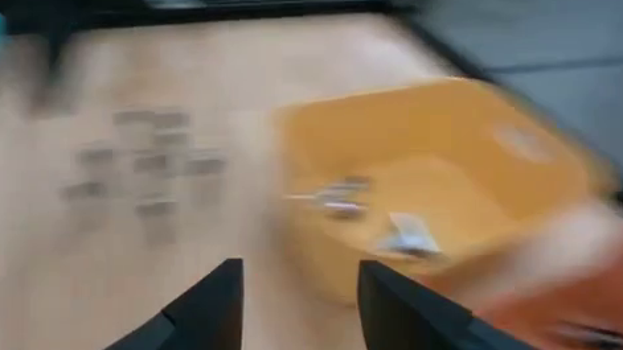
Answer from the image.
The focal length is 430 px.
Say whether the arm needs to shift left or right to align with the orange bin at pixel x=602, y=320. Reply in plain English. To reach the orange bin at pixel x=602, y=320, the hand has to go right.
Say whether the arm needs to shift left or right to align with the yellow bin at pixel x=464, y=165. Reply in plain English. To reach the yellow bin at pixel x=464, y=165, the hand has to go right.
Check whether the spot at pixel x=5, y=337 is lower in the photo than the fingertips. Yes.
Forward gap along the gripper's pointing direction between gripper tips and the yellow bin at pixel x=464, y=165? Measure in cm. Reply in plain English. The yellow bin at pixel x=464, y=165 lies ahead of the gripper tips, along the gripper axis, by 26.7 cm.
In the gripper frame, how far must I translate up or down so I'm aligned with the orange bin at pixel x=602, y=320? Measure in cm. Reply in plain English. In the gripper's frame, the orange bin at pixel x=602, y=320 sits relative to its pointing line, up or down, at 12.0 cm down.
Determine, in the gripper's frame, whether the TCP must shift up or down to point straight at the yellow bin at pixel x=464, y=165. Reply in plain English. In gripper coordinates, pointing straight at the yellow bin at pixel x=464, y=165 requires the gripper to move down.
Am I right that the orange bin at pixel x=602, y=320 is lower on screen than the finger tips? Yes.
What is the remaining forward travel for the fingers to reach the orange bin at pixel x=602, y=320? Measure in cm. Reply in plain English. The fingertips would draw level with the orange bin at pixel x=602, y=320 after a forward move of 14.1 cm.
